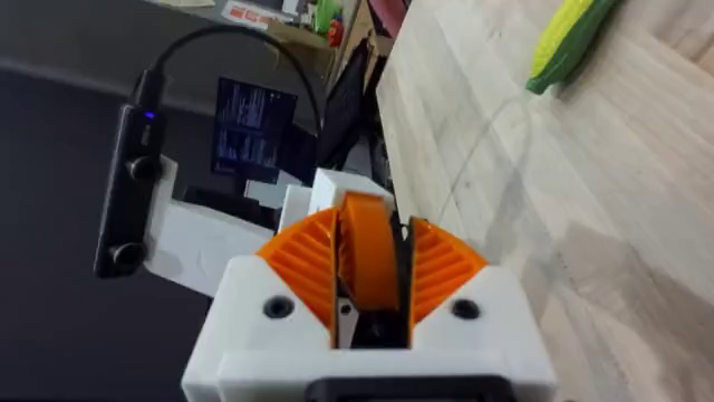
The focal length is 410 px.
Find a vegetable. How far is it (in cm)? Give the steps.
Pixel: (569, 39)
Edge pixels: (545, 28), (586, 53)
Apparent size = √((586 - 545)² + (53 - 28)²) = 48 px
Real size ≈ 3.5 cm
Depth = focal length · real size / apparent size = 410 · 3.5 / 48 = 29.9 cm
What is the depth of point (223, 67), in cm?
326.1
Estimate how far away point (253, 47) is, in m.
3.274
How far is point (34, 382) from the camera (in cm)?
162.6
